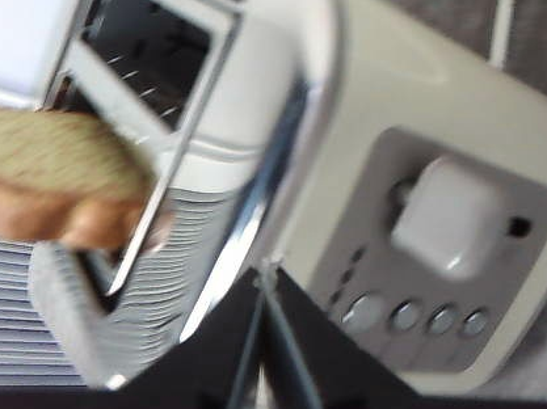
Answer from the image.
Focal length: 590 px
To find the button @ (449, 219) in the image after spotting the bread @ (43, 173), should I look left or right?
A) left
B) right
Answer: B)
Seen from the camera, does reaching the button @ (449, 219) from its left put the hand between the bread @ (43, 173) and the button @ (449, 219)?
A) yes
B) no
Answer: A)
